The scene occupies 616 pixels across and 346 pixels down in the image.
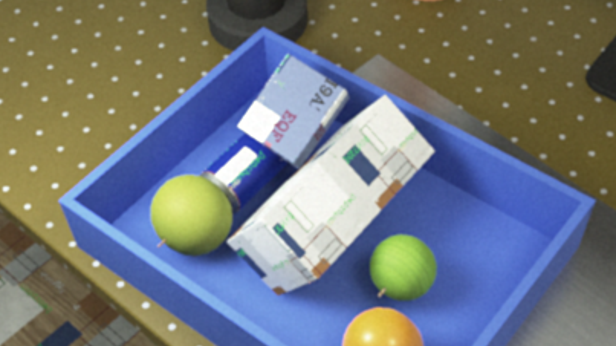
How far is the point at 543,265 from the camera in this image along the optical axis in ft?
2.587

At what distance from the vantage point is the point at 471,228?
2.970 ft

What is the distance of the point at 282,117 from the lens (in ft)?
2.946

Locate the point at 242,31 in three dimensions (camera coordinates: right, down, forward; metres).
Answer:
(-0.076, -0.162, 1.058)

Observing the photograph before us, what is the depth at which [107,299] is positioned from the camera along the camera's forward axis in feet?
2.910

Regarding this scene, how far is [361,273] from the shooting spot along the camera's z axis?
875 mm

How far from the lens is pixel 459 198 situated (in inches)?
36.65

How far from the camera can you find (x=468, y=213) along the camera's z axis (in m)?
0.918

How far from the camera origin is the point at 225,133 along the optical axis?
0.998 metres

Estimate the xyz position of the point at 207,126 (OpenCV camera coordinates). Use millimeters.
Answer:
(-109, -50, 983)

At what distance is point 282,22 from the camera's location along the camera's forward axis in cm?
106.6

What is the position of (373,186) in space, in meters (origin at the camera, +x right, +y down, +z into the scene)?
(0.061, 0.012, 0.833)
